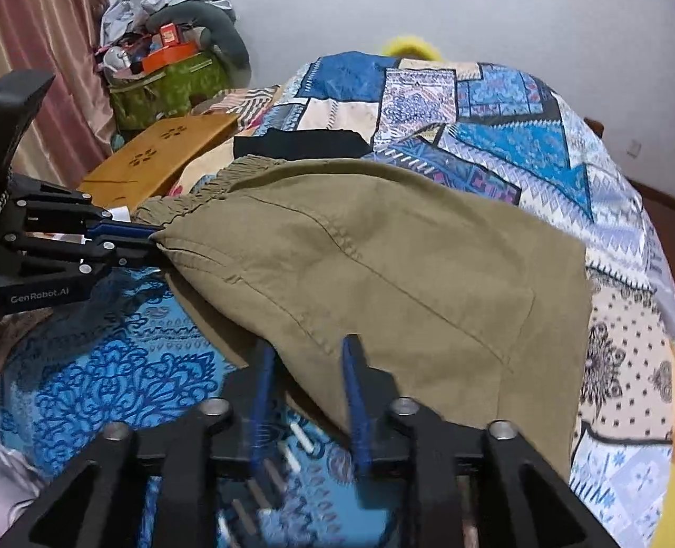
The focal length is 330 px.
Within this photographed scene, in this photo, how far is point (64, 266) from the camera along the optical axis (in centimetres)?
11.5

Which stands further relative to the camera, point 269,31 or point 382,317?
point 269,31

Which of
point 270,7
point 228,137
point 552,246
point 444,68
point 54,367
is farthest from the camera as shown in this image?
point 270,7

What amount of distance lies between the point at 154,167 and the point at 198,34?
111.8cm

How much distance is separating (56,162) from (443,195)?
1.710 metres

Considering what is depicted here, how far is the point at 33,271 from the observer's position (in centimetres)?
10.2

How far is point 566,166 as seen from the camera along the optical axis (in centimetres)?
43.3

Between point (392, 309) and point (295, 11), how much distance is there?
1650mm

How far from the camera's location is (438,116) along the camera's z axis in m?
0.611

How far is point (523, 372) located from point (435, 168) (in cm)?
26.6

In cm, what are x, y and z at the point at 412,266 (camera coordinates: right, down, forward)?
(4.4, -0.4, 18.7)

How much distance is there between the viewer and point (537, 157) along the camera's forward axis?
1.302 feet

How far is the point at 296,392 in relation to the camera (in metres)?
0.130

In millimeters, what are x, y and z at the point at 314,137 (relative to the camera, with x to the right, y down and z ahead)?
(-41, -262, 589)

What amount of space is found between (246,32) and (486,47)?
1.197 metres

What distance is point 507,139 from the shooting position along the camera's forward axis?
416 millimetres

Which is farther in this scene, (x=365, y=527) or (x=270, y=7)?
(x=270, y=7)

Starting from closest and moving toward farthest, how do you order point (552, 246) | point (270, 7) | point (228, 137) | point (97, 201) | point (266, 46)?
1. point (552, 246)
2. point (97, 201)
3. point (228, 137)
4. point (270, 7)
5. point (266, 46)

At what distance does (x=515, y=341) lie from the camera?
0.169 metres

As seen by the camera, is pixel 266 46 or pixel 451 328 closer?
pixel 451 328

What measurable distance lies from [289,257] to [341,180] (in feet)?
0.300

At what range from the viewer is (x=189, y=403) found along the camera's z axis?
0.396ft

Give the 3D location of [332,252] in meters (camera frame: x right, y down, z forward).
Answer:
(-0.003, -0.012, 0.178)
